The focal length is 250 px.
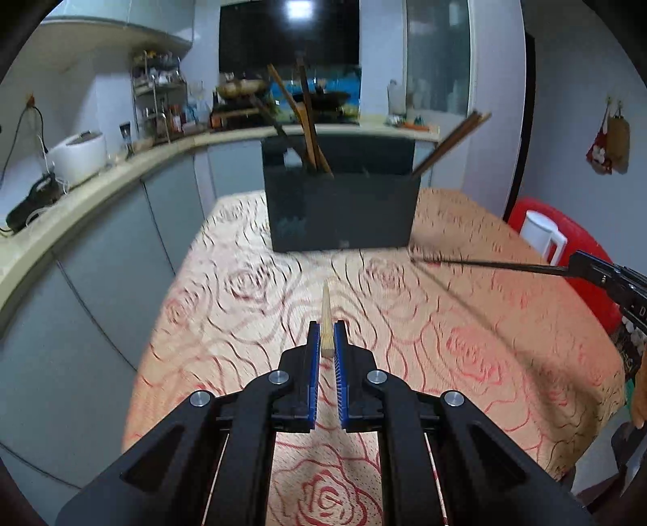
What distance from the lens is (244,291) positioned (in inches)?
11.59

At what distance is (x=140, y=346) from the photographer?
593 mm

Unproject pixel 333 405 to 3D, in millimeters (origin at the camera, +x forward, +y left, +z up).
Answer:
(184, -8, -113)

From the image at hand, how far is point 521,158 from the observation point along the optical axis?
1.56 metres

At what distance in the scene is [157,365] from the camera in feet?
0.66

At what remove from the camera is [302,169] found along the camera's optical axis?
0.28 m

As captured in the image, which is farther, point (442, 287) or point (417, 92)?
point (417, 92)

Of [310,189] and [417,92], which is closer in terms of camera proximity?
[310,189]

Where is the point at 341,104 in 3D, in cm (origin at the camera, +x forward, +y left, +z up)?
(112.3, -9.8, 87.9)

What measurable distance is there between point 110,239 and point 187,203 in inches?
21.16

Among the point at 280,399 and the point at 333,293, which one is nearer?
the point at 280,399

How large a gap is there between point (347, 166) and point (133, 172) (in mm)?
668

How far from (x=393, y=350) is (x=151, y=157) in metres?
0.93

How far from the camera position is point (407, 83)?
4.044 ft

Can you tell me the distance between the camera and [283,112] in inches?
54.15

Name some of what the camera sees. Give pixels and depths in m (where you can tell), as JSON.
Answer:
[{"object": "pale wooden chopstick", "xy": [326, 320]}, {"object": "desk", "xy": [465, 355], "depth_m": 0.214}, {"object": "black utensil holder", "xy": [341, 210], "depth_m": 0.324}]

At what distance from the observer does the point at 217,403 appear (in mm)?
63

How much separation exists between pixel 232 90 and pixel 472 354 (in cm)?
138.1
